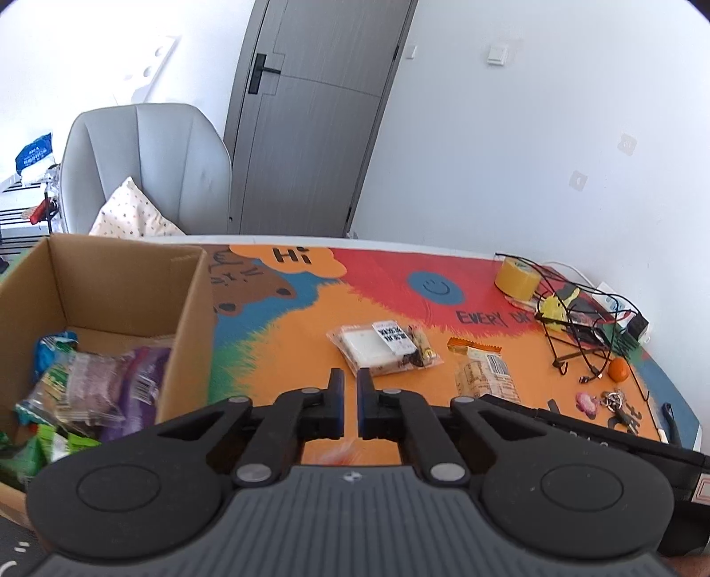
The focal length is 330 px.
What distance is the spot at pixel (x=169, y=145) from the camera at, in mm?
Roughly 686 millimetres from the viewpoint.
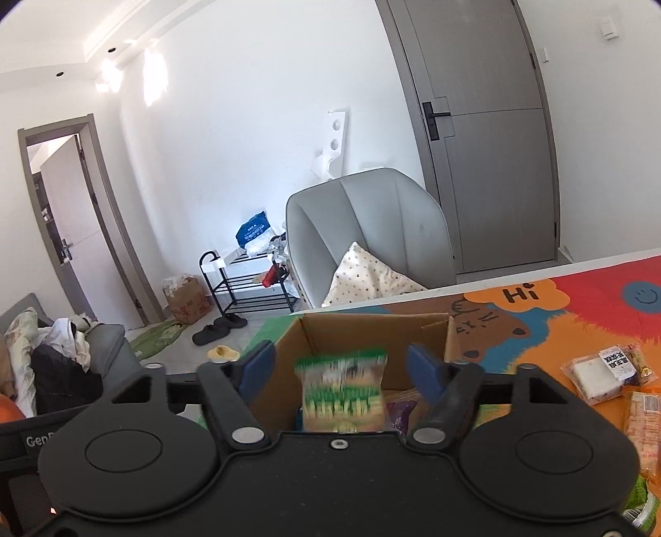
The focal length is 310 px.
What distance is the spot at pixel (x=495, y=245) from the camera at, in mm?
Roughly 1792 millimetres from the viewpoint.
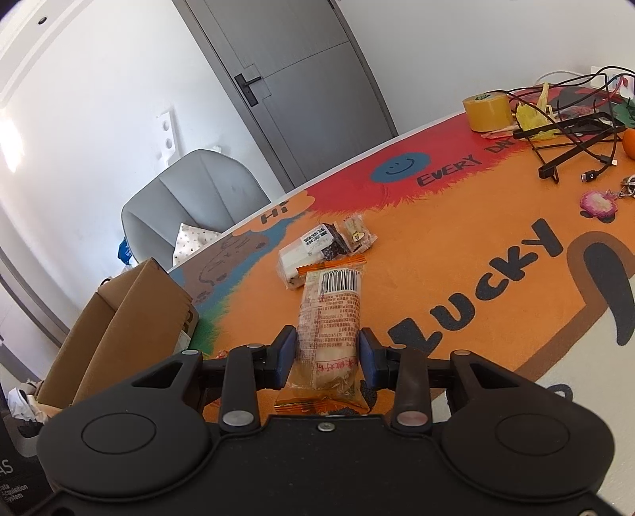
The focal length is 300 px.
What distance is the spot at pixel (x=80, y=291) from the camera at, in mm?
Roughly 1947 millimetres from the viewpoint.
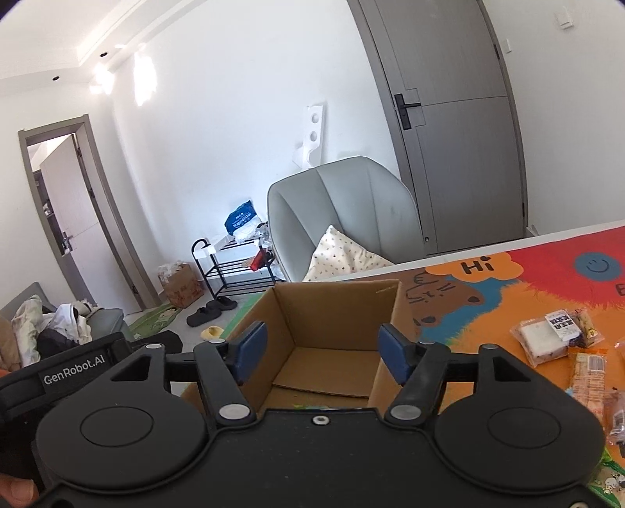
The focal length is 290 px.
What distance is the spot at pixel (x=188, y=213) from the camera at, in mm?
Roughly 2231 millimetres from the viewpoint.
